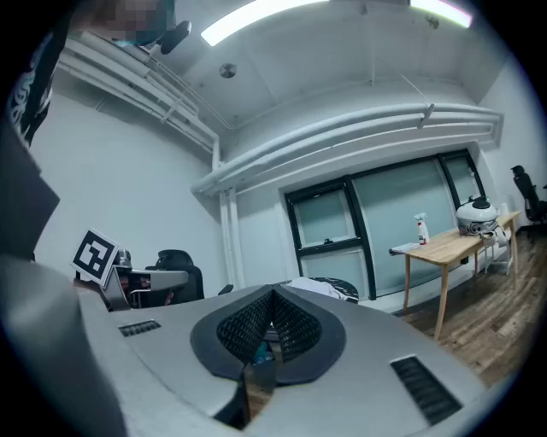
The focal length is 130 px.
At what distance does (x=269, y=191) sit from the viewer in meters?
1.734

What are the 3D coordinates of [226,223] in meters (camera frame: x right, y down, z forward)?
(-0.633, 0.082, 1.709)

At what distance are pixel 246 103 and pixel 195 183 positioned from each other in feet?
5.061

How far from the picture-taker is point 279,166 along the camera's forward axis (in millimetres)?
1602

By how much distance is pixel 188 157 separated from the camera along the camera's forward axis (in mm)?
1706

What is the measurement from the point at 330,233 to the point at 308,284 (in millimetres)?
1165

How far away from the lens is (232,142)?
2063mm

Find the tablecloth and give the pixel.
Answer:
[318, 289]

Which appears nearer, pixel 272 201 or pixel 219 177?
pixel 219 177

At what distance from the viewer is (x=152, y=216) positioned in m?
1.106

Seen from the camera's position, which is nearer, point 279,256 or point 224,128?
point 279,256

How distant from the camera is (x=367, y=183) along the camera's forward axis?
59.23 inches

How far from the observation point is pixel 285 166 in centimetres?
161.7

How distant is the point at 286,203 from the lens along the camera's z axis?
1.874 m

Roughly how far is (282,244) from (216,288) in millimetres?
1152

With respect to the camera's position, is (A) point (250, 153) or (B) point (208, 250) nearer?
(A) point (250, 153)

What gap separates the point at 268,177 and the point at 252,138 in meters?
0.776

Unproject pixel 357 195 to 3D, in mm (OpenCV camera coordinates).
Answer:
(1139, -289, 1547)
